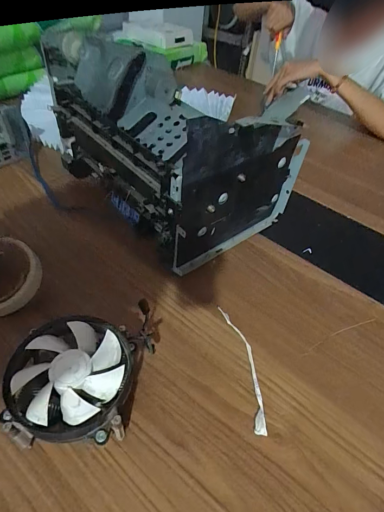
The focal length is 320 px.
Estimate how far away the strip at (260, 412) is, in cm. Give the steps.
Opposite edges: (228, 314), (263, 436)
Physical span ≈ 13.3 cm
Apparent span = sqrt((263 - 228)^2 + (436 - 314)^2) = 127 px
Distance from the camera = focal length * physical span / apparent span = 320 * 13.3 / 127 = 33.5 cm
